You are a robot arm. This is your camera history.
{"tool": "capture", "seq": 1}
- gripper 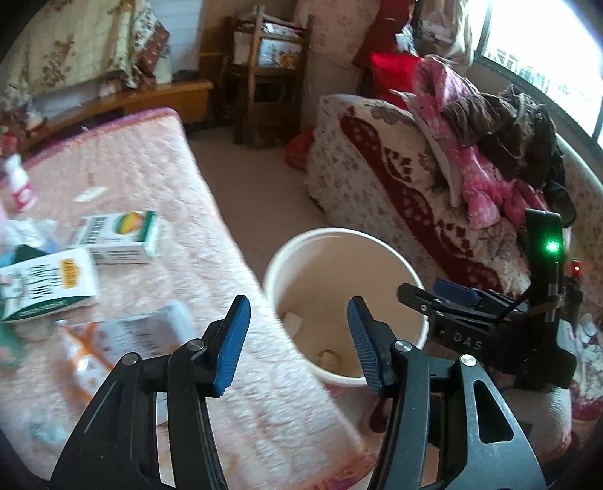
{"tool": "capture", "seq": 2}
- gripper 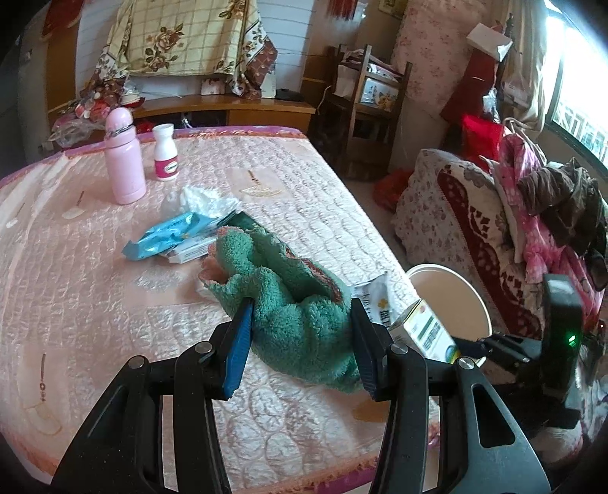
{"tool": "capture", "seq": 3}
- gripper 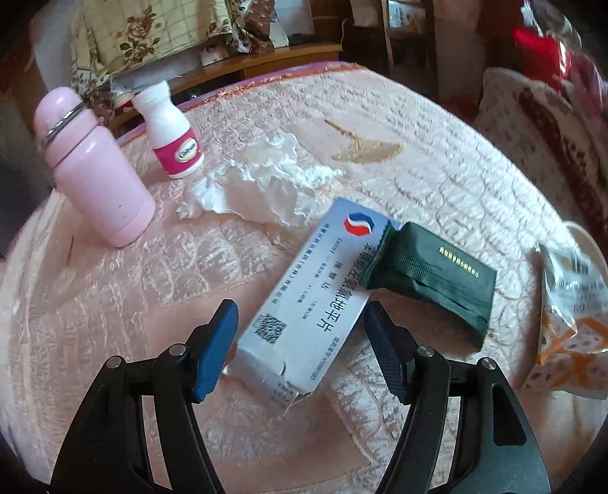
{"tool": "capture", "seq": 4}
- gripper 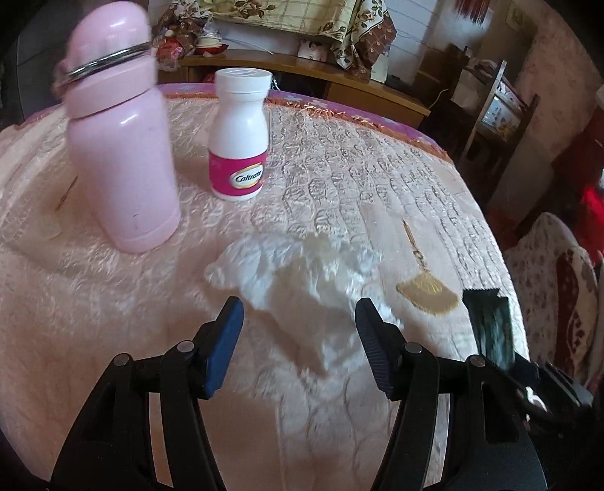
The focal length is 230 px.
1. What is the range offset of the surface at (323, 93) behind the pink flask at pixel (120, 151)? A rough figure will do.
89 centimeters
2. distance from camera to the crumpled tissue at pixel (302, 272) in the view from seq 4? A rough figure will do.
13 centimeters
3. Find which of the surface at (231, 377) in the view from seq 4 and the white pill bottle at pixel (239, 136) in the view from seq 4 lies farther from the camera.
the white pill bottle at pixel (239, 136) in the view from seq 4
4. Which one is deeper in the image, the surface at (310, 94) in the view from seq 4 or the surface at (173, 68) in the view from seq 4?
the surface at (310, 94) in the view from seq 4
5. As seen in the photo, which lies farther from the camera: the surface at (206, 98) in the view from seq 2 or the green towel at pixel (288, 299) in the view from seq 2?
the surface at (206, 98) in the view from seq 2
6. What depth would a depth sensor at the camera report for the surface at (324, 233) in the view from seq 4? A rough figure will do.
19 centimeters
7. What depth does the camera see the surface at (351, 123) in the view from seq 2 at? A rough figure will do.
124 centimeters
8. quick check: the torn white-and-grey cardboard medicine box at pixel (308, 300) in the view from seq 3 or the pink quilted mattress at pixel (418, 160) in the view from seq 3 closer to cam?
the torn white-and-grey cardboard medicine box
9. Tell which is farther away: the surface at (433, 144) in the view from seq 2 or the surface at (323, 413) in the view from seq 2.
the surface at (433, 144) in the view from seq 2
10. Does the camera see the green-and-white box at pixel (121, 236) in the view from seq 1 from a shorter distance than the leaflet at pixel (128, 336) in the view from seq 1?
no
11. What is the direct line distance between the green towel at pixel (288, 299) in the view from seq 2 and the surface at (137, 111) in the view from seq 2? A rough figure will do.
155 centimeters
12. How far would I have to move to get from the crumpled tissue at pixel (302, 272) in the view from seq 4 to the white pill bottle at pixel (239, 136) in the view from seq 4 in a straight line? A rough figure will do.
10 centimeters
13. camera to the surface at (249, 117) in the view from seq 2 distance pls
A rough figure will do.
124 centimeters
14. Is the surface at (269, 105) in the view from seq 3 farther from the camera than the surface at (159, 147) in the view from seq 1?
no
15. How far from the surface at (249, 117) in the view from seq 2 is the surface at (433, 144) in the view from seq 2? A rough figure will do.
128 centimeters
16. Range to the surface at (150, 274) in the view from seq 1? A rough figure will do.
19 centimeters
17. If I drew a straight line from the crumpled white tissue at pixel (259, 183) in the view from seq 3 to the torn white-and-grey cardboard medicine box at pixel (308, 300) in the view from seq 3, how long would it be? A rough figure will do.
9 centimeters
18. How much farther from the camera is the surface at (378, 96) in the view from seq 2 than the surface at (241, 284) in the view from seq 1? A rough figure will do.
99 centimeters
